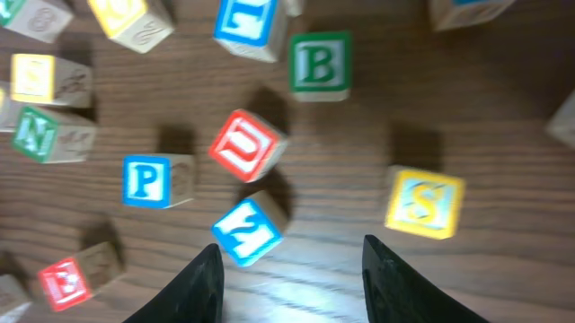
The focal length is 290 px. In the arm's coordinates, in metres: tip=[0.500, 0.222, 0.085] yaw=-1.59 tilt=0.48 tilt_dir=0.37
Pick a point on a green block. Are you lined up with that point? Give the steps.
Green block: at (37, 130)
Where the gripper would land: (312, 217)
Gap right in the image ≈ -0.171 m
Gap up in the image ≈ 0.054 m
Image right, in the arm's axes = (cos(yaw), sin(yaw)) = (cos(-1.59), sin(-1.59)) = (-0.019, -1.000)
Image up, in the arm's axes = (-sin(yaw), cos(yaw)) = (1.000, -0.019)
Move = gap right × image right + gap up × image up = -0.171 × (-0.019, -1.000) + 0.054 × (1.000, -0.019) = (0.057, 0.170) m
Goal = tip + move = (0.500, 0.222) + (0.057, 0.170) = (0.557, 0.392) m
Distance to move = √(0.057² + 0.170²) = 0.179 m
Lined up (within 0.02 m)? 0.179 ≥ 0.02, so no
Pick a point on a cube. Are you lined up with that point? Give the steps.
Cube: at (320, 50)
Where the gripper would land: (312, 217)
Gap right in the image ≈ 0.007 m
Gap up in the image ≈ 0.090 m
Image right, in the arm's axes = (cos(yaw), sin(yaw)) = (cos(-1.59), sin(-1.59)) = (-0.019, -1.000)
Image up, in the arm's axes = (-sin(yaw), cos(yaw)) = (1.000, -0.019)
Move = gap right × image right + gap up × image up = 0.007 × (-0.019, -1.000) + 0.090 × (1.000, -0.019) = (0.090, -0.009) m
Goal = tip + move = (0.500, 0.222) + (0.090, -0.009) = (0.590, 0.213) m
Distance to move = √(0.090² + (-0.009)²) = 0.090 m
Lined up (within 0.02 m)? 0.090 ≥ 0.02, so no
